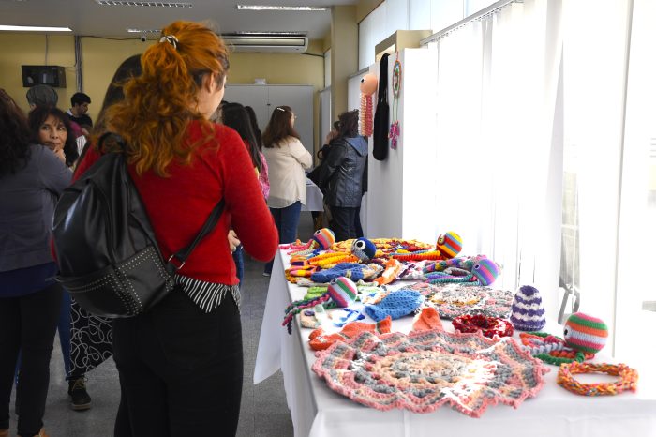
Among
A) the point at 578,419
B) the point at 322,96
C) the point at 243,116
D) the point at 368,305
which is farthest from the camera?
the point at 322,96

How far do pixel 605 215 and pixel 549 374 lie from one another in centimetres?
86

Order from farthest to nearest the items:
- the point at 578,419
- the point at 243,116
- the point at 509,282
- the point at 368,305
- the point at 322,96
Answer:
the point at 322,96 → the point at 243,116 → the point at 509,282 → the point at 368,305 → the point at 578,419

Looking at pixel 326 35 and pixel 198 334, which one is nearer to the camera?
pixel 198 334

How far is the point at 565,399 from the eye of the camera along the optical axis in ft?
4.01

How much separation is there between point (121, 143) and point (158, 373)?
0.48 meters

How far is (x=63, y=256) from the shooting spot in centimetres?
120

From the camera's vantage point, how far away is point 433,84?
12.8 ft

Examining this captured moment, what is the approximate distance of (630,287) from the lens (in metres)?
1.96

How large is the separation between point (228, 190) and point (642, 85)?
1.31 meters

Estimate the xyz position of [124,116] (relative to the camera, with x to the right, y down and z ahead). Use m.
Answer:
(-0.39, -0.20, 1.25)

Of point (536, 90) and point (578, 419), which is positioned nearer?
point (578, 419)

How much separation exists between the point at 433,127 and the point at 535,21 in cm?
145

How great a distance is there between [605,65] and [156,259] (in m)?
1.52

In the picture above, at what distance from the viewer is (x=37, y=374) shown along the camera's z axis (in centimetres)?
225

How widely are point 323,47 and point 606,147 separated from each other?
384 inches

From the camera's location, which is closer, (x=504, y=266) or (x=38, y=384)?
(x=38, y=384)

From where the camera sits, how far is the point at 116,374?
3209 mm

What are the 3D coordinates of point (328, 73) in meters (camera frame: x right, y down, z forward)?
(0.01, -2.49, 11.19)

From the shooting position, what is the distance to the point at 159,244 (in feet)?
4.24

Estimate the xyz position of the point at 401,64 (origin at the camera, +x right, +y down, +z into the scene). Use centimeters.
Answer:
(44, -92, 389)

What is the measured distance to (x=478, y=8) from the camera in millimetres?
3557

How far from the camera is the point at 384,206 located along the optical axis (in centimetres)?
441
